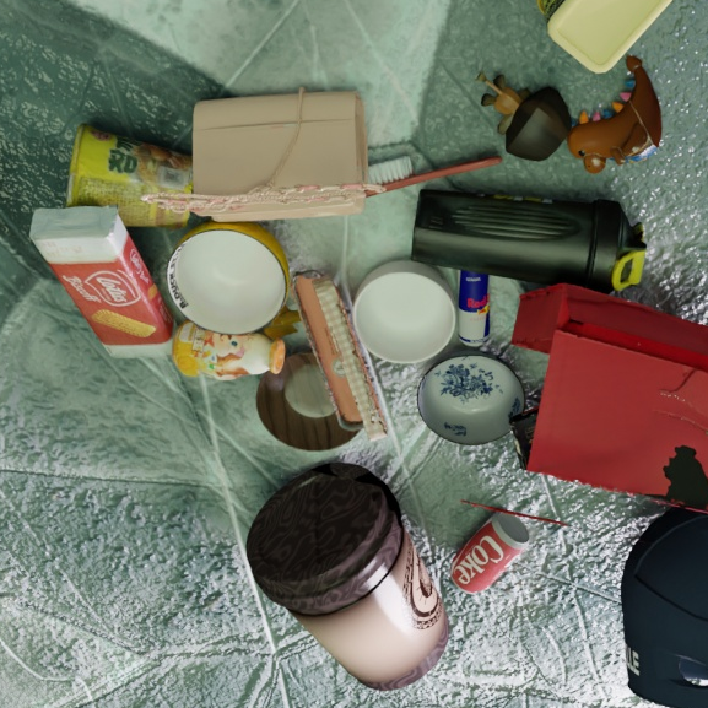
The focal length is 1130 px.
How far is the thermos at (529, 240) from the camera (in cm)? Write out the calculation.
Edges: (413, 227), (644, 249)
True size parallel to the image plane ≈ 22.3 cm
Size in the image = √((644 − 413)² + (249 − 227)²) = 232 px
Depth = focal length × true size ÷ size in the image = 1130 × 22.3 ÷ 232 = 108.6 cm
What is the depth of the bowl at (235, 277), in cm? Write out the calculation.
Edges: (165, 277), (289, 277)
True size parallel to the image plane ≈ 12.2 cm
Size in the image = 289 − 165 = 124 px
Depth = focal length × true size ÷ size in the image = 1130 × 12.2 ÷ 124 = 111.2 cm
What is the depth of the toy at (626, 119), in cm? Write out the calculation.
Edges: (646, 70), (573, 156)
True size parallel to the image plane ≈ 10.5 cm
Size in the image = √((646 − 573)² + (156 − 70)²) = 113 px
Depth = focal length × true size ÷ size in the image = 1130 × 10.5 ÷ 113 = 105.0 cm
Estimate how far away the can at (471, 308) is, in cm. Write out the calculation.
Edges: (473, 272), (473, 346)
True size parallel to the image plane ≈ 7.6 cm
Size in the image = 346 − 272 = 74 px
Depth = focal length × true size ÷ size in the image = 1130 × 7.6 ÷ 74 = 116.1 cm
